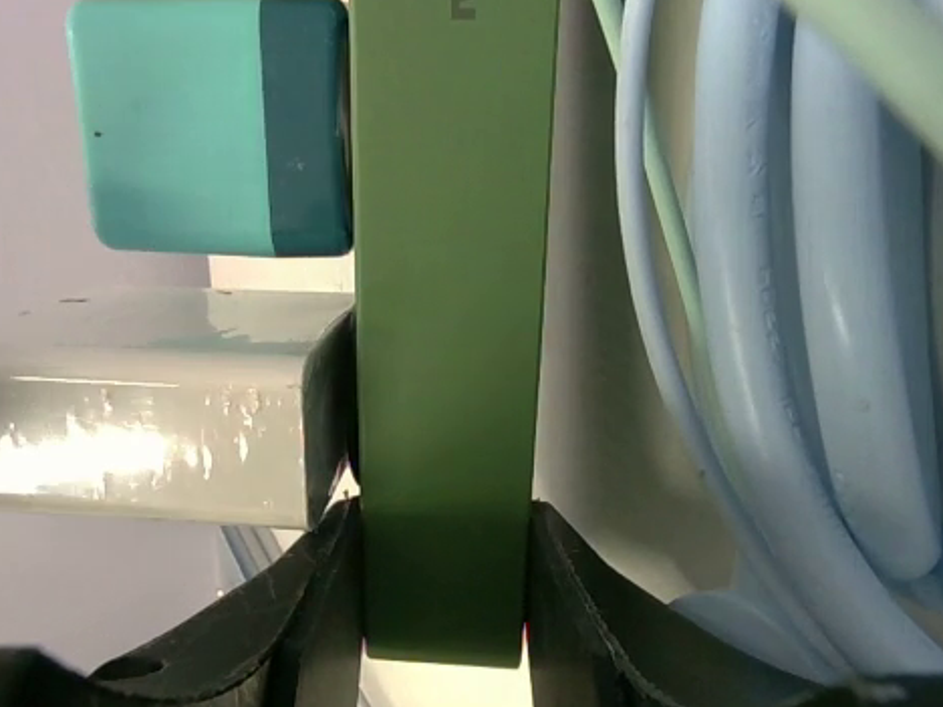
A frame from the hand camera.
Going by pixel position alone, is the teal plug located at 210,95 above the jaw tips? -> Yes.
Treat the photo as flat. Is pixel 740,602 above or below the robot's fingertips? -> In the photo, pixel 740,602 is below the robot's fingertips.
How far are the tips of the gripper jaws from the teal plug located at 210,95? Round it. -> It's 8 centimetres.
